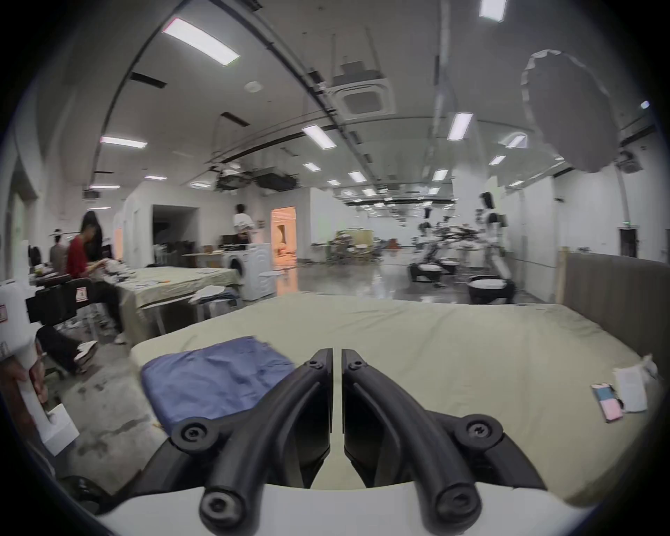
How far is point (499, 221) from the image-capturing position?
195.2 cm

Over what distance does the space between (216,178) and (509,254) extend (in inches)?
366.48

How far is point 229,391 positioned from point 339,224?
8.74 m

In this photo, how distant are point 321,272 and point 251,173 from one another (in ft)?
15.36

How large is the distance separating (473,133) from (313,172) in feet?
23.08

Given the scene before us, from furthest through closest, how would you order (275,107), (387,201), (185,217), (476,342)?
1. (387,201)
2. (185,217)
3. (275,107)
4. (476,342)

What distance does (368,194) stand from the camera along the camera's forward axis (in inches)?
346.26

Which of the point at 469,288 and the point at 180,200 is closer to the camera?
the point at 469,288

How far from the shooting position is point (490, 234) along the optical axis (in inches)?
83.01

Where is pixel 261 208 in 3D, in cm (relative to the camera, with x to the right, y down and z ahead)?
(-327.6, -267.8, 825.2)

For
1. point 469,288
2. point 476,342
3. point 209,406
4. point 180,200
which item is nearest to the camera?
point 209,406

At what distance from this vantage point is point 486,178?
15.259 ft

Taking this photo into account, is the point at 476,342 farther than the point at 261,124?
No

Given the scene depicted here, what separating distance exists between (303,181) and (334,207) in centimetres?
198.5

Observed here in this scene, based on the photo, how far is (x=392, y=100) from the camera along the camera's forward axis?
2.50 m

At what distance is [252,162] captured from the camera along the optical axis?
7093 mm

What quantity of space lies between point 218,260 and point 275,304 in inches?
90.27

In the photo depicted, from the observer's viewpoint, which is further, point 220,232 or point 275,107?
point 220,232

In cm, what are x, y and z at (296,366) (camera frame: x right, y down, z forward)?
(-11.1, 28.2, 52.1)

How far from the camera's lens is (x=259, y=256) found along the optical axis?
287.6cm

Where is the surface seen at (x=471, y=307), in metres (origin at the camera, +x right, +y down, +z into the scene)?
(0.782, 0.226, 0.955)

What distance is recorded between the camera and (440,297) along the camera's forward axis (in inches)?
110.36

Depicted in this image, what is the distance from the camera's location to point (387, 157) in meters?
8.15
